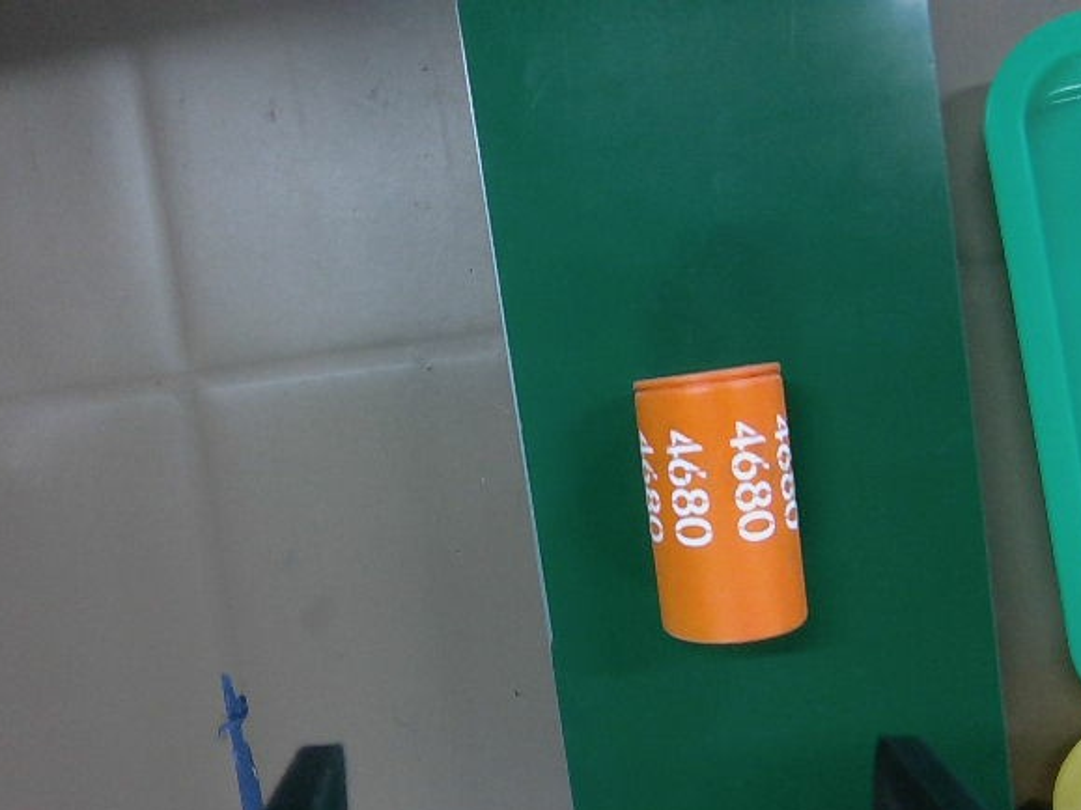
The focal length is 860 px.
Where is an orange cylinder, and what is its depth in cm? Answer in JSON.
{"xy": [721, 502], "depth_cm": 25.8}
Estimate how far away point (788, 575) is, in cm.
26.8
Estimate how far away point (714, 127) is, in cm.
28.0
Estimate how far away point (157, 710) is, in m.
0.399
